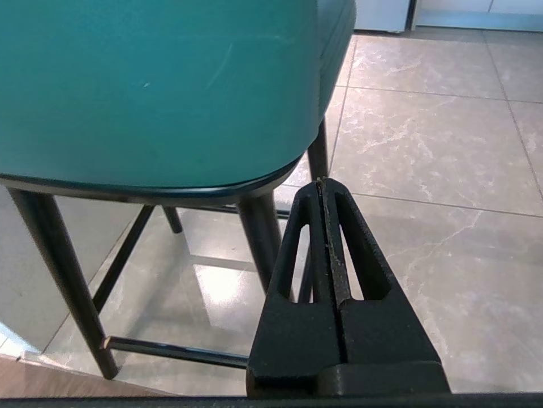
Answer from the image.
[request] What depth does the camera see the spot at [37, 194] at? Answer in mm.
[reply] 404
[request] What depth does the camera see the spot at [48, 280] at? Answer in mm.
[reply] 725
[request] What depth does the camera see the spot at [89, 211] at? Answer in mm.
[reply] 800
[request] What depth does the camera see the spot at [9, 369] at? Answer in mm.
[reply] 766
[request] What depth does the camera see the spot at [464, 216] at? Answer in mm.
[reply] 964
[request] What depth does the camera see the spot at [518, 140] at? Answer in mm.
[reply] 1166
